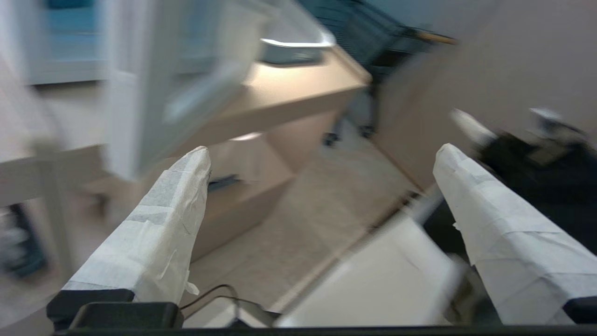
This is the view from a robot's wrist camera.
Prompt: what is distance of the spot at pixel (220, 226) to the camera
Response: 3.9 feet

Prompt: If you measured from the camera, would the spot at pixel (265, 163) or the spot at pixel (20, 74) be closer?
Response: the spot at pixel (20, 74)

Prompt: Between the spot at pixel (368, 103) and the spot at pixel (65, 16), which is further from where the shot was taken?
Response: the spot at pixel (368, 103)

Prompt: Depth to the spot at pixel (569, 30), please.
Response: 5.1 feet

Prompt: The spot at pixel (392, 102) is less than 4 feet from camera, true? True or false?
Response: false

Prompt: How far is it from the spot at pixel (569, 30) over to the spot at pixel (265, 163)?
Response: 5.5 feet

